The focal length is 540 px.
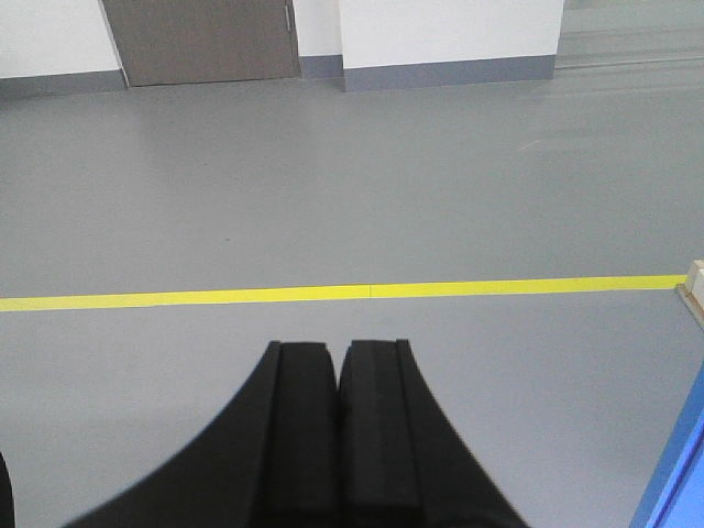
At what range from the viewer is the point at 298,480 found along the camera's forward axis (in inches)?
3.45

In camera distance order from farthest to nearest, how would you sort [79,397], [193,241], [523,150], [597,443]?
[523,150]
[193,241]
[79,397]
[597,443]

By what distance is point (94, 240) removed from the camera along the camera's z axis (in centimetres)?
177.6

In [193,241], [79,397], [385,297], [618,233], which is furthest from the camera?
[193,241]

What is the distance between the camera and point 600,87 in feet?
7.808

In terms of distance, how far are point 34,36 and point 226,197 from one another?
167.8 centimetres

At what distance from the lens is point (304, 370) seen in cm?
11.7

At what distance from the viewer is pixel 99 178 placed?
6.958 feet

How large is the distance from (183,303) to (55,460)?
481 millimetres

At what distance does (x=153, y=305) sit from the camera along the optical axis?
4.885 feet

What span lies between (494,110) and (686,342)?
1.331 m

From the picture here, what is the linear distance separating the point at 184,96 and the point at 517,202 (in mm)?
1808

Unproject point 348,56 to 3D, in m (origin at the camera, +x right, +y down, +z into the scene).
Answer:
(0.046, -0.844, 2.522)

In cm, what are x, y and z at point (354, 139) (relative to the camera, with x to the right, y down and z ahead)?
(6.6, -40.5, 220.0)

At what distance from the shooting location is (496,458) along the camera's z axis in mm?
1039

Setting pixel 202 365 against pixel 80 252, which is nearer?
pixel 202 365

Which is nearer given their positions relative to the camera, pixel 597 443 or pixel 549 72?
pixel 597 443

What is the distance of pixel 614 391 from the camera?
1136 millimetres

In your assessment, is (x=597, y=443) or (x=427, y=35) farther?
(x=427, y=35)

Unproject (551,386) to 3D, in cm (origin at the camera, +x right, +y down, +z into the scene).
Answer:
(45.1, 31.2, 115.8)

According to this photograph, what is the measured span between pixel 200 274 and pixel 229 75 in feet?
5.244

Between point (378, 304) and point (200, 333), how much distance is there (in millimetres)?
459

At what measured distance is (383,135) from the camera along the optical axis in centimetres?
220.5
